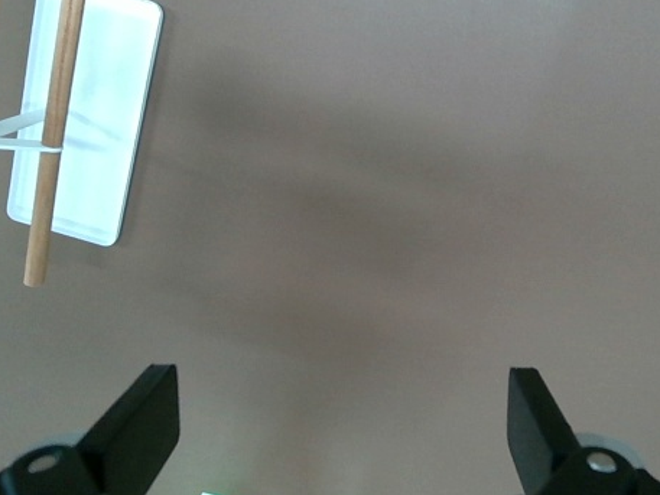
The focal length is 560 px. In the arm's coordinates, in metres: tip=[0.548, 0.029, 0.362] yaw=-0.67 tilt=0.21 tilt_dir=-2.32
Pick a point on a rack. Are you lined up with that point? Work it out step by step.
Rack: at (104, 124)
Spot straight below the gripper: (376, 119)
Gap right in the picture ≈ -0.248 m
Gap up in the picture ≈ 0.001 m
Picture right, in the arm's axes = (cos(yaw), sin(yaw)) = (cos(-0.67), sin(-0.67)) = (0.784, -0.621)
Picture up, in the arm's axes = (-sin(yaw), cos(yaw)) = (0.621, 0.784)
Move = gap right × picture right + gap up × picture up = -0.248 × (0.784, -0.621) + 0.001 × (0.621, 0.784) = (-0.194, 0.155) m
Goal = tip + move = (0.548, 0.029) + (-0.194, 0.155) = (0.354, 0.184) m
Length of the move = √((-0.194)² + 0.155²) = 0.248 m
Lined up (within 0.02 m)? 0.248 ≥ 0.02, so no
